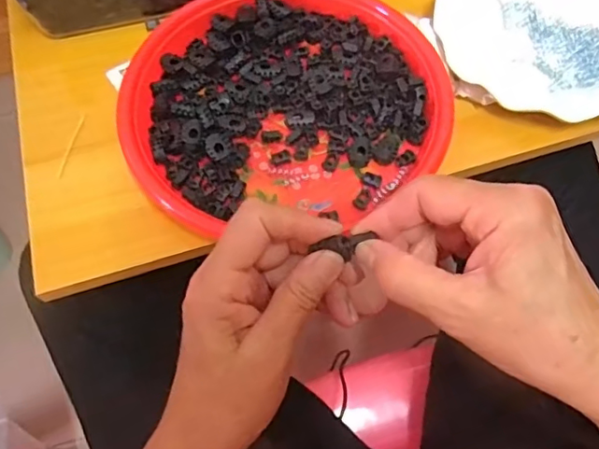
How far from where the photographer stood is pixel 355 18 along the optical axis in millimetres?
463

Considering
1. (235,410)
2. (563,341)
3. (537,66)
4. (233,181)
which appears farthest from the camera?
(537,66)

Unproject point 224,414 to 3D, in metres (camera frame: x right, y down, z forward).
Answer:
(-0.032, 0.082, 0.247)

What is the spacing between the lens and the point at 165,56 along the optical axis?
440 mm

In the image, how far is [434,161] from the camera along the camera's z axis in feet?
1.278

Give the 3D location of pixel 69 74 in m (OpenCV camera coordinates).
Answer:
(-0.206, -0.135, 0.507)

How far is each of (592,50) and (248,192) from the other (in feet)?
1.016

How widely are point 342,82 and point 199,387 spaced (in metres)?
0.269

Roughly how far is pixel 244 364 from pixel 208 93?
25.4 centimetres

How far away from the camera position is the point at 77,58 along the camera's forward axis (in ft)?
1.703

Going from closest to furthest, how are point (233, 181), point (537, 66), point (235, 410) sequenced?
point (235, 410)
point (233, 181)
point (537, 66)

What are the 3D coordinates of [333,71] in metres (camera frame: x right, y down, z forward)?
(0.027, -0.122, 0.439)

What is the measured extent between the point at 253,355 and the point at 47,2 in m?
0.346

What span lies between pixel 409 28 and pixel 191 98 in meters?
0.183

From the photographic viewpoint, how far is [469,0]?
1.570 feet

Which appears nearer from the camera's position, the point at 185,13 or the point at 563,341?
the point at 563,341

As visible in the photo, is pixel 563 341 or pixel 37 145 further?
pixel 37 145

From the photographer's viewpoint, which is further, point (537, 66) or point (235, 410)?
point (537, 66)

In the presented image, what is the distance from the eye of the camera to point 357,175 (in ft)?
1.332

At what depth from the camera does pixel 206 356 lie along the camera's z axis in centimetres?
25.0

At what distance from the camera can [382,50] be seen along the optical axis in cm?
44.8

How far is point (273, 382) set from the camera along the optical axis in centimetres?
25.6
